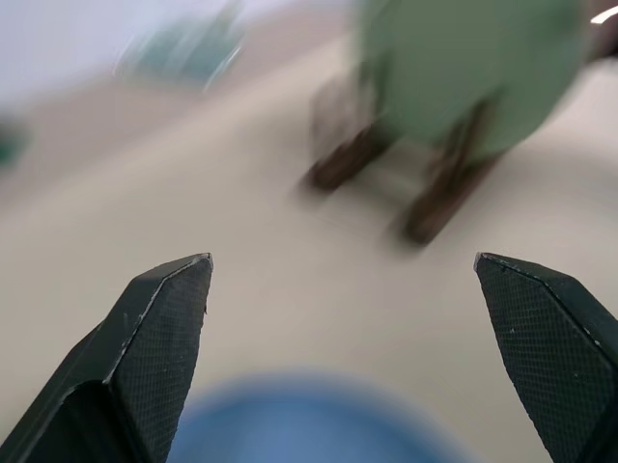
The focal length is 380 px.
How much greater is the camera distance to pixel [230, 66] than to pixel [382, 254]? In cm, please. 25.7 centimetres
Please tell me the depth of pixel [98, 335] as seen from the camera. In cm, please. 6.3 centimetres
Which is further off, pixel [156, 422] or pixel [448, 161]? pixel [448, 161]
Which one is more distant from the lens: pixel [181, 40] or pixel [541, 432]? pixel [181, 40]
